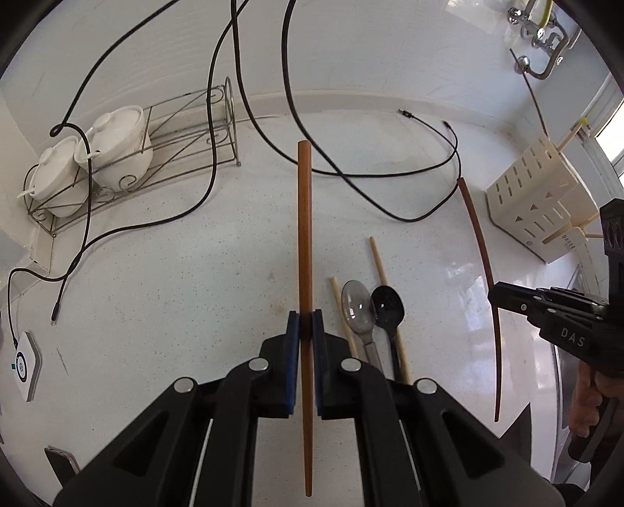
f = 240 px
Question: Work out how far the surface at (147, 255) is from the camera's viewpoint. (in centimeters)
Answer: 21.2cm.

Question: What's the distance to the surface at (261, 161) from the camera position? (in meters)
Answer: 0.276m.

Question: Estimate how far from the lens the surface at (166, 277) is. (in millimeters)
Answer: 207mm.

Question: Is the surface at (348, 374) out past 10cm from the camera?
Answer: No.

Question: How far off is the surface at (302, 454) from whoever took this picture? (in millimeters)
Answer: 164mm.

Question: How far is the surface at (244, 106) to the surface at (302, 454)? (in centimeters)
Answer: 42.2cm.

